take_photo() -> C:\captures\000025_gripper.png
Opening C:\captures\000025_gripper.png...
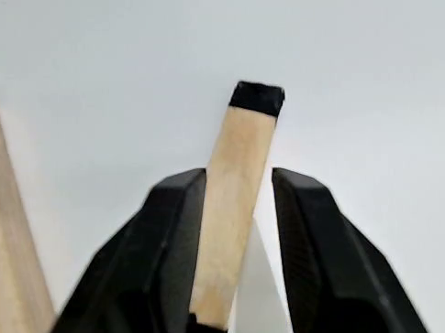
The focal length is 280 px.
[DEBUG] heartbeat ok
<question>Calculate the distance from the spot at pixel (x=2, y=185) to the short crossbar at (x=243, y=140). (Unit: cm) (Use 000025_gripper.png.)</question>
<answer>11.9 centimetres</answer>
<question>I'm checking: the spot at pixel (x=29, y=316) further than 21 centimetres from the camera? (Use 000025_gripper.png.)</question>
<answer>nope</answer>
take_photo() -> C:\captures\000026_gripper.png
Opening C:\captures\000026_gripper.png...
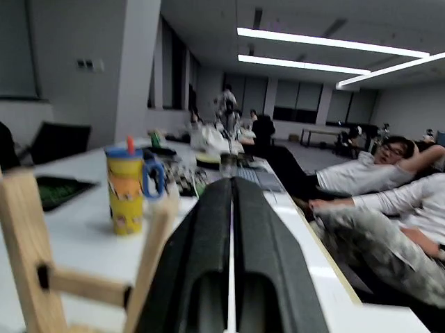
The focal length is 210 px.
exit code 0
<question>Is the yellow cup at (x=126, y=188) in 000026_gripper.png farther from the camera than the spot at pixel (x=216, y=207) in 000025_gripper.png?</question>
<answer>yep</answer>
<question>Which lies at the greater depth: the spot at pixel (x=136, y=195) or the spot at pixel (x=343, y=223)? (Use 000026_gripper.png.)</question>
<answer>the spot at pixel (x=343, y=223)</answer>
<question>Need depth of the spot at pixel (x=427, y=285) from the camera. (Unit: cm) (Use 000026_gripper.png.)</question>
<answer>65.2 centimetres</answer>
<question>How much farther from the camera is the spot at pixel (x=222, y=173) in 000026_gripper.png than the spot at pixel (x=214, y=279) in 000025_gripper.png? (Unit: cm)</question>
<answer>85.0 centimetres</answer>
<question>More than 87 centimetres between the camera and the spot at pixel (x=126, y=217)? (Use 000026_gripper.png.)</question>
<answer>nope</answer>
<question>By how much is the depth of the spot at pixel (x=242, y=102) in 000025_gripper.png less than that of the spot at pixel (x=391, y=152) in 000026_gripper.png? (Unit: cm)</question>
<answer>112.2 centimetres</answer>
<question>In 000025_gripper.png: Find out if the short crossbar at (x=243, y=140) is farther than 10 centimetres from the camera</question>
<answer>yep</answer>
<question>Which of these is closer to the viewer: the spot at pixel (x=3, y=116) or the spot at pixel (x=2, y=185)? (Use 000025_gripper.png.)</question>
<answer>the spot at pixel (x=2, y=185)</answer>
